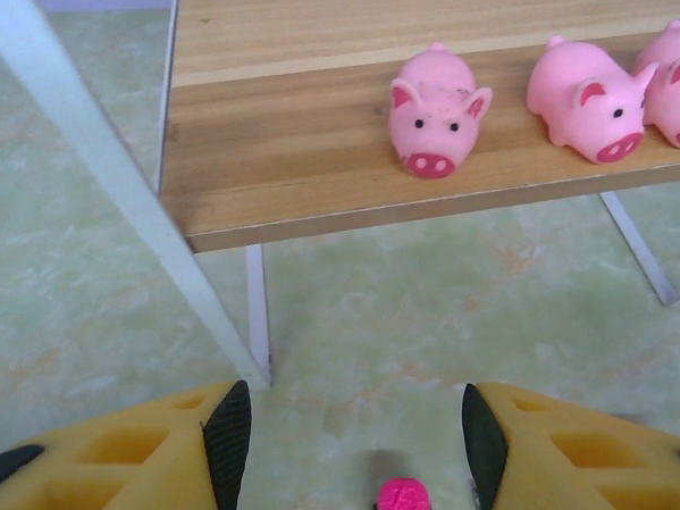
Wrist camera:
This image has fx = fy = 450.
Question: Does the pink toy pig at (439, 107) fall short of being as close to the camera as the white shelf leg at (24, 38)?
Answer: Yes.

Question: Rotate this picture by 180°. Which side is the white shelf leg at (24, 38) on relative to the pink toy pig at (439, 107), left or right?
Answer: Right.

